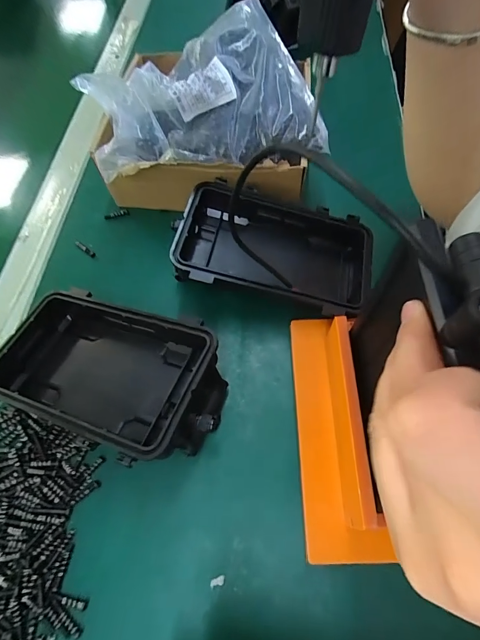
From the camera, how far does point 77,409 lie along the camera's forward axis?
0.913ft

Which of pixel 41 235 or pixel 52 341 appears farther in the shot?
pixel 41 235

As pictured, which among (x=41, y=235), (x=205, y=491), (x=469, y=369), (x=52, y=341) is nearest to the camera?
(x=469, y=369)

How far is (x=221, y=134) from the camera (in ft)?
1.101

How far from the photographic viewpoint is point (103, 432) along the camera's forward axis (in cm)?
23.1

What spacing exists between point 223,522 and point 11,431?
7.14 inches

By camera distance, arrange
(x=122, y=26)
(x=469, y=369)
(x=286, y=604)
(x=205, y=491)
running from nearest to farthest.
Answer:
1. (x=469, y=369)
2. (x=286, y=604)
3. (x=205, y=491)
4. (x=122, y=26)

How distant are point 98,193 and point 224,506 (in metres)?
0.353

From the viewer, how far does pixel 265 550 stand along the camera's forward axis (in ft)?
0.808

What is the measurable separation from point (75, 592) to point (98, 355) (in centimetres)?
16.5

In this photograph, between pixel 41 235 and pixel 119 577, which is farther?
pixel 41 235

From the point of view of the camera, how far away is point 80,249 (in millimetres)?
369

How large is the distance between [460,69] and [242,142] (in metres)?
0.182

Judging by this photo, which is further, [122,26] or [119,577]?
[122,26]

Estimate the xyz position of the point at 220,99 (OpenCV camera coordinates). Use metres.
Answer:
(-0.017, -0.200, 0.317)

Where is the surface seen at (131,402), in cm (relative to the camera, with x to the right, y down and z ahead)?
(-8.3, 6.3, 27.3)

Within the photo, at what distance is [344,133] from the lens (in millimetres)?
346

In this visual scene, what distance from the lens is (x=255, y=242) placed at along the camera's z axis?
347 mm

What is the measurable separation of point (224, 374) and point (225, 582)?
0.146m

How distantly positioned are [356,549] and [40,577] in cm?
20.9

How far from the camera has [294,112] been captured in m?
0.324

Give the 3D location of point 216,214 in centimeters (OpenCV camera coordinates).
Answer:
(-2.3, -10.5, 34.7)

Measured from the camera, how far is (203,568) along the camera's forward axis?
24.3cm
